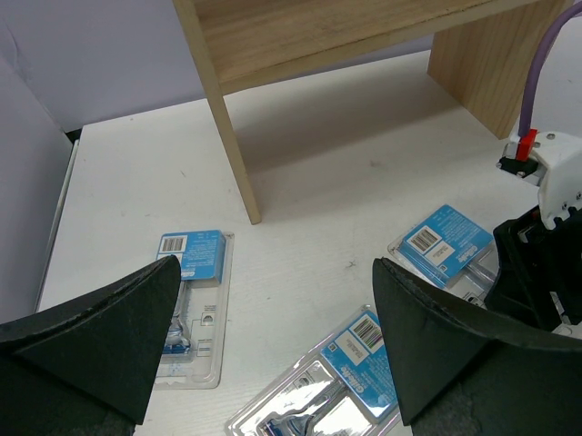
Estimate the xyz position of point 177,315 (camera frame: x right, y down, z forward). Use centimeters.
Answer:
(-12.9, 10.9, 41.4)

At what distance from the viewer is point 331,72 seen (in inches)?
26.59

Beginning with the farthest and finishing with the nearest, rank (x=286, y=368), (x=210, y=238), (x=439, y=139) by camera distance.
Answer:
(x=439, y=139) → (x=210, y=238) → (x=286, y=368)

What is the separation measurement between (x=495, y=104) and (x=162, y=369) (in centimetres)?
56.1

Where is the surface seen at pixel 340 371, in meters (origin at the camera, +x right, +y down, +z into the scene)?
(0.050, 0.145, 0.347)

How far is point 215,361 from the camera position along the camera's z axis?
38.6 centimetres

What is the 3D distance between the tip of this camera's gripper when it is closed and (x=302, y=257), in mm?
303

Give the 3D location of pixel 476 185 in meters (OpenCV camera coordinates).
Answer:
(0.253, -0.049, 0.480)

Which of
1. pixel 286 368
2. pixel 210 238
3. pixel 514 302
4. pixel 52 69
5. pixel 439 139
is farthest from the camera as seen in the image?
pixel 52 69

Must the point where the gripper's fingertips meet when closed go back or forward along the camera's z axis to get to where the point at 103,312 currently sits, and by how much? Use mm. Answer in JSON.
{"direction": "back", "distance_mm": 61}

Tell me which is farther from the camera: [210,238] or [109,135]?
[109,135]

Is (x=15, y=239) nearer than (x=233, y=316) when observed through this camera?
No

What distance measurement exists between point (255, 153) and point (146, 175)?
0.180 meters

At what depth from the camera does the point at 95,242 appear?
0.507m

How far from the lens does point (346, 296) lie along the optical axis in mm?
413

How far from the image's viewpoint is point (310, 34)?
34.7 cm

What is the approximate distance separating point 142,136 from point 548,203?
0.603m

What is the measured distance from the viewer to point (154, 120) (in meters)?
0.657

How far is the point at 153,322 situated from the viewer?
12.0 centimetres

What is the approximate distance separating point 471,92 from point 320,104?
0.786 feet

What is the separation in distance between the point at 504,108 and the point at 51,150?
29.05 inches

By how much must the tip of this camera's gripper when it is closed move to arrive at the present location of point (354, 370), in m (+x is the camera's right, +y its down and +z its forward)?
(0.068, 0.127, 0.196)

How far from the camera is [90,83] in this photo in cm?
61.5

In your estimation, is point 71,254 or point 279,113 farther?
point 279,113

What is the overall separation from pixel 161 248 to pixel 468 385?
0.436 metres

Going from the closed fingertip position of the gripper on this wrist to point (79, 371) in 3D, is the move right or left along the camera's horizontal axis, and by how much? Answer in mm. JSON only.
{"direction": "left", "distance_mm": 42}

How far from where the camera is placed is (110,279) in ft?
1.534
